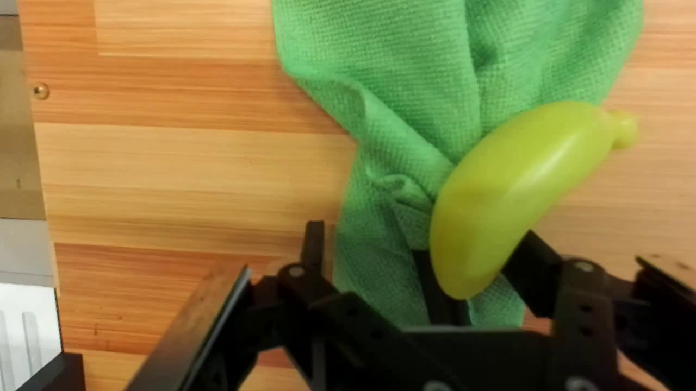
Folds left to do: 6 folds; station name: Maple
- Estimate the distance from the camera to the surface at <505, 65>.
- around 15.0 cm
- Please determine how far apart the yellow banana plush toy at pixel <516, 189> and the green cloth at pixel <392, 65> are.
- around 6.6 cm
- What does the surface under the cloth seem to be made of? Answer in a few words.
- Wood, or a wood-look material
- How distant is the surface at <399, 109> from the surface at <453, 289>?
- around 7.3 cm
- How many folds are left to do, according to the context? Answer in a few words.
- 6 folds
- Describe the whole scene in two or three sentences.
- A crumpled green cloth lies on a surface with a striped wood grain, and a curved, shiny yellow-green object shaped like a banana or pepper is over it. Black gripper parts reach in from the bottom of the picture. Along the left edge, beyond the surface, there are grey and white areas.
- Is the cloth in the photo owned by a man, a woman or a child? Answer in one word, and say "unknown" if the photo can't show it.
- Unknown
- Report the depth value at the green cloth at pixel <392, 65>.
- around 15.4 cm
